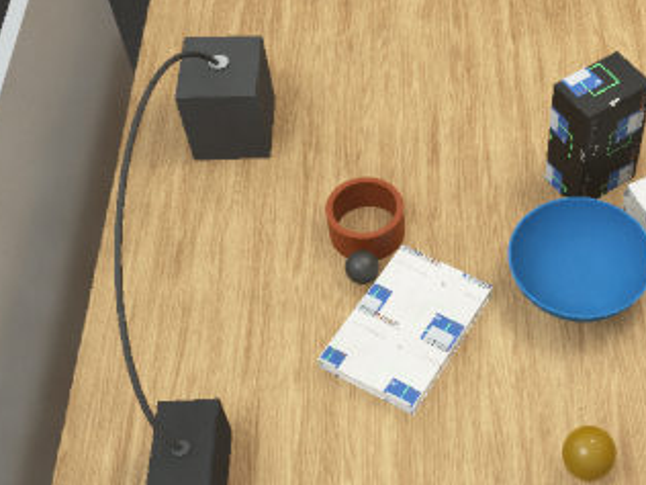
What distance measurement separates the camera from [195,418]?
1.098 metres

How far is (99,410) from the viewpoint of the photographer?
47.54 inches

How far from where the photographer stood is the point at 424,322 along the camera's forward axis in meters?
1.204

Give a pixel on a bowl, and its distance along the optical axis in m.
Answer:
[581, 258], 1.246 m

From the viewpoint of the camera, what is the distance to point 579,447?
105.4 centimetres

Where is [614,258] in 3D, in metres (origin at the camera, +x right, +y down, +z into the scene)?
(0.343, 0.020, 1.232)

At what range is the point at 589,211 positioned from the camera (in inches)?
48.81

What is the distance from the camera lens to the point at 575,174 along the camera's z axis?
1248 mm

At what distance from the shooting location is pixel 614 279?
4.007ft

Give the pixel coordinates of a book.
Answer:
[405,328]

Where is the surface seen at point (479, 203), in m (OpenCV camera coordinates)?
(0.193, -0.048, 1.315)

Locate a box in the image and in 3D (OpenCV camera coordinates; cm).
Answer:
[597, 127], at (31.0, -13.0, 118.0)

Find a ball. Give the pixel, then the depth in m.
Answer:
(589, 453), 1.048 m

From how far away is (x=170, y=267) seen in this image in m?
1.309
